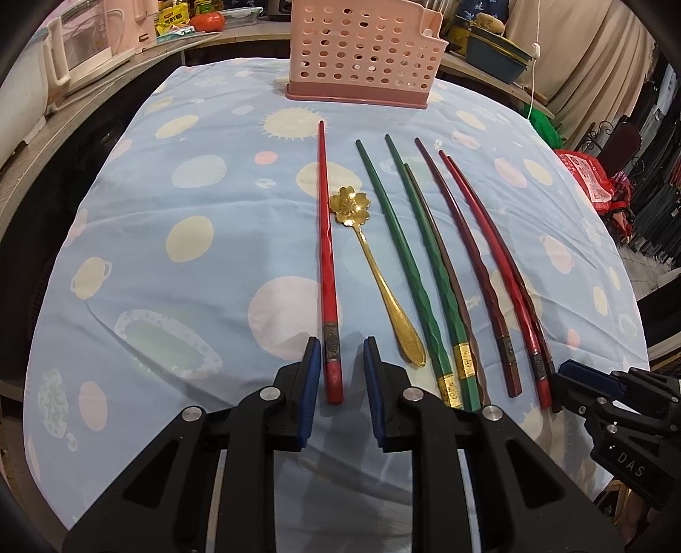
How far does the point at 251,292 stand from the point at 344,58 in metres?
0.267

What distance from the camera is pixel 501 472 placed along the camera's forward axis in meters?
0.041

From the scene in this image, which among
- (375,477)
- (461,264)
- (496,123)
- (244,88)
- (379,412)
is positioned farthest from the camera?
(496,123)

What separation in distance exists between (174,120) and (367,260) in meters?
0.278

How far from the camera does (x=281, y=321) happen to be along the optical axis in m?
0.130

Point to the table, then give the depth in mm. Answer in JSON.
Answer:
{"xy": [191, 179], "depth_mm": 172}

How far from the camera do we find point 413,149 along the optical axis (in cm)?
22.3

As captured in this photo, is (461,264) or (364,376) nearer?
(364,376)

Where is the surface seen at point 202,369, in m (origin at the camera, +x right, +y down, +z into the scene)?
(-0.069, 0.047, 0.111)

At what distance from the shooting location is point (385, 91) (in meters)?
0.259

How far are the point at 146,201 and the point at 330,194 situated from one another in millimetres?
146

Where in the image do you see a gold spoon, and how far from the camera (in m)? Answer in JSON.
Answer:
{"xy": [375, 272], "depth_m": 0.152}

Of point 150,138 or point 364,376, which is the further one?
point 150,138

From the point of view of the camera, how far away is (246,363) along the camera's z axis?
0.117m

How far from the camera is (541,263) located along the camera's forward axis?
177 mm

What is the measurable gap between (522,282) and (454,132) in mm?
206

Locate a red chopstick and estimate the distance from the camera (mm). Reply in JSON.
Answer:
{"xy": [325, 238], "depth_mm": 157}

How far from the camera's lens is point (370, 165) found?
198 mm

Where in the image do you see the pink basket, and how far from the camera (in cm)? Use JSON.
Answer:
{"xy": [362, 51], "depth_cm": 20.8}

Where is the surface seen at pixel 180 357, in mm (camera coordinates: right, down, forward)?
(-82, 42, 112)

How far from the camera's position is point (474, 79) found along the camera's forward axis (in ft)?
1.743
